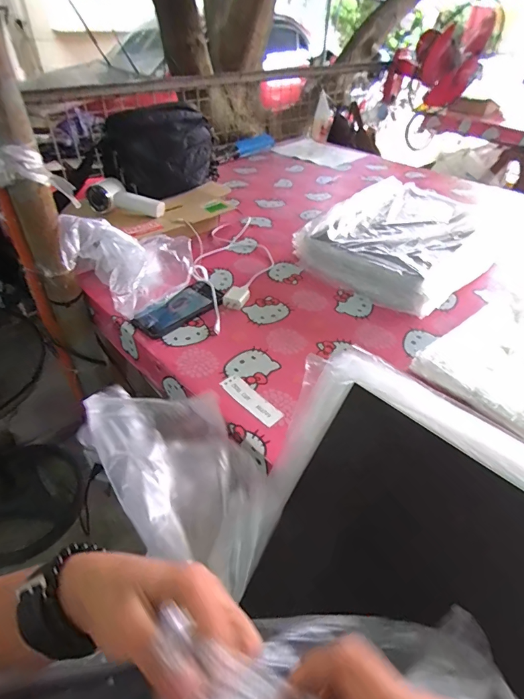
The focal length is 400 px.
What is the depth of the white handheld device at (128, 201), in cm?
86.2
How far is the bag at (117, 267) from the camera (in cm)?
71.9
